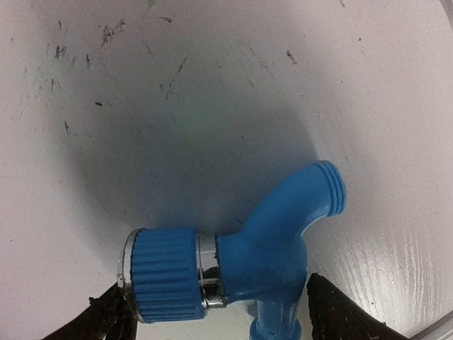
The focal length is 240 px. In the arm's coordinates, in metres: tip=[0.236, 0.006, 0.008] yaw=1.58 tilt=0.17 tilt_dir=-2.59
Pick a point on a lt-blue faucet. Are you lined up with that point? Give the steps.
Lt-blue faucet: pixel (180, 273)
Where the gripper would land: (229, 267)
Error right in the image: about -0.015 m
Error up in the image: about 0.023 m (as if seen from straight overhead; perspective puts the point's pixel below the landing spot)
Image right, in the arm's axes = (cos(yaw), sin(yaw)) = (cos(1.58), sin(1.58)) = (-0.009, 1.000)
Image up, in the arm's axes = (-sin(yaw), cos(yaw)) = (-1.000, -0.009)
Move = error right * image right + error up * image up = -0.015 * (-0.009, 1.000) + 0.023 * (-1.000, -0.009) = (-0.023, -0.015) m
New position = tip + move = (0.236, 0.006) + (-0.023, -0.015) = (0.213, -0.009) m
Length of the move = sqrt((-0.023)^2 + (-0.015)^2) = 0.027 m
Lined up (within 0.02 m)? 0.027 >= 0.02, so no
